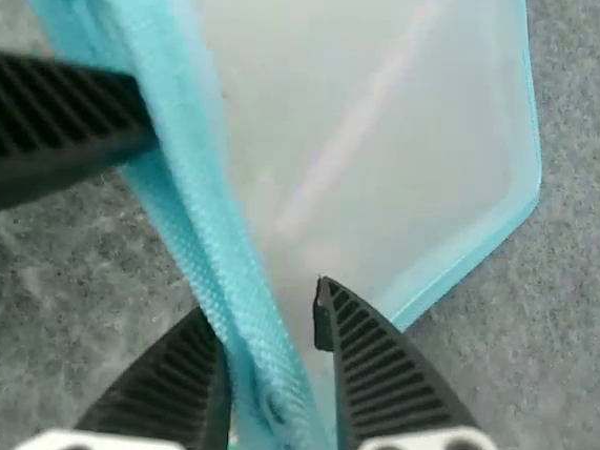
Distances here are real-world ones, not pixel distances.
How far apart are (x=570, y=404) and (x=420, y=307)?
3.75 inches

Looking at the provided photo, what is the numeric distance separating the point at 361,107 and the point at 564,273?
137 millimetres

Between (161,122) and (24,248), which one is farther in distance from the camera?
(24,248)

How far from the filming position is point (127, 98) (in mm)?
98

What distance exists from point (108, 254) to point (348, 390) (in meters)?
0.127

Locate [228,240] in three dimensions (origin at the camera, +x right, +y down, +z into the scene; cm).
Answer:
(-1.5, 0.3, 10.2)

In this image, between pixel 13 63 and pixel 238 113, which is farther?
pixel 238 113

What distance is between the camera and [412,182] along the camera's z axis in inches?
8.15

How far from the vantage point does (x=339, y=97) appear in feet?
0.659

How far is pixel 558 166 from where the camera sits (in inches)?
9.67

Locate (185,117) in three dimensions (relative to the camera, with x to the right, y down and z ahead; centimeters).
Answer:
(-2.4, -2.2, 9.9)

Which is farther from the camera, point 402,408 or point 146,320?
point 146,320

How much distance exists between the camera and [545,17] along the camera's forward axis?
255 mm

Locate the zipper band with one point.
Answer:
(181, 143)

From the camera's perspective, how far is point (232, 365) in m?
0.109

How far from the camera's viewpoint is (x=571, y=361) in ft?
0.770

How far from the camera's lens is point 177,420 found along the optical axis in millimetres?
84

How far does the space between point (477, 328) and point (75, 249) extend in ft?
0.587
